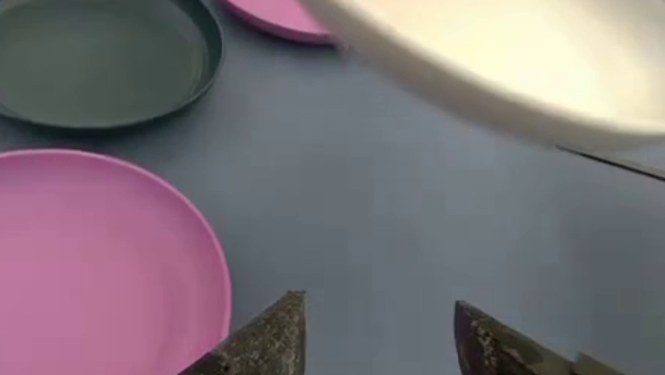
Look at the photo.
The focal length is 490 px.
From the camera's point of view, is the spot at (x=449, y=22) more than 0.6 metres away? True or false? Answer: false
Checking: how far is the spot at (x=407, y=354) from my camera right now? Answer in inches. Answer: about 12 inches
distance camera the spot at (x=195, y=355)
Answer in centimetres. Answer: about 26 centimetres
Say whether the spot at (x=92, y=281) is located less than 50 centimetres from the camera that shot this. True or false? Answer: true
